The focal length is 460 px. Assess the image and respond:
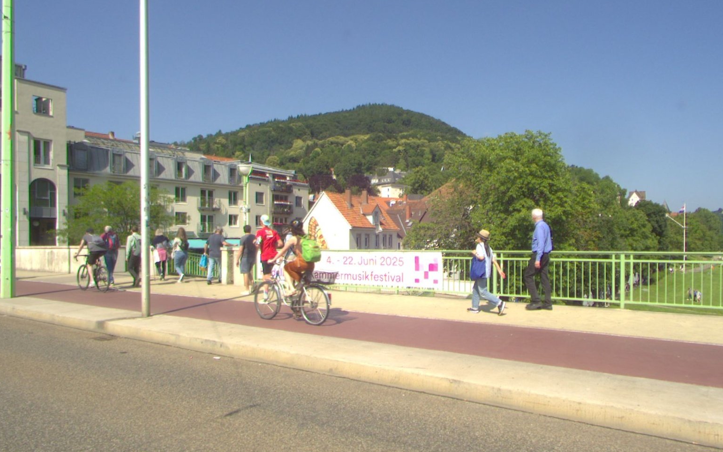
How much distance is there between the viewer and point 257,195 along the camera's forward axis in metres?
57.5

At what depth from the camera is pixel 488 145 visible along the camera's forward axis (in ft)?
112

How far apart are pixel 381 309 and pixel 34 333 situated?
6.11 meters

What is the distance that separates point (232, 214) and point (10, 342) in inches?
2076

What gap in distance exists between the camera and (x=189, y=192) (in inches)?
2058

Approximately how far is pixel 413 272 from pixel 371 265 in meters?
1.21

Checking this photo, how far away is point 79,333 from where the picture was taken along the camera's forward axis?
323 inches

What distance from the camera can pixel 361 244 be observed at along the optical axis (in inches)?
2095

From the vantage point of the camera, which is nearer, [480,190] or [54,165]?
[480,190]

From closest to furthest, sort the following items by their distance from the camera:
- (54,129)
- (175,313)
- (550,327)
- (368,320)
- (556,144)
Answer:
(550,327), (368,320), (175,313), (556,144), (54,129)

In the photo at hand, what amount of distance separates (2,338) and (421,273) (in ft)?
25.8

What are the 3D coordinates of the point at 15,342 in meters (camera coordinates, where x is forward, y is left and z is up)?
(7.50, 5.41, -1.77)

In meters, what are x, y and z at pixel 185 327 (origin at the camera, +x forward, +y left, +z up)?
(7.49, 2.79, -1.56)

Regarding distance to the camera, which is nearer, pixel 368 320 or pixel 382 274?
pixel 368 320

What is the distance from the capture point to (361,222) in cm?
5377

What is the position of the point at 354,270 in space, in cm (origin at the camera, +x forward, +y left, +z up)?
(1180, 16, -111)

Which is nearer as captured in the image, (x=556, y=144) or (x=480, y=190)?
(x=556, y=144)

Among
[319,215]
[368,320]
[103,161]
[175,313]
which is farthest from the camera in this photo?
[319,215]

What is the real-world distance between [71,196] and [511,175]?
3959 centimetres

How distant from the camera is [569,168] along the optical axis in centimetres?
3097

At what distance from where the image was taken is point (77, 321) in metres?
8.88

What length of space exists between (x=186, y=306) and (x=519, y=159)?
28.9m

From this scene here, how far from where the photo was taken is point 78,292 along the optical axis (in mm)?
12548
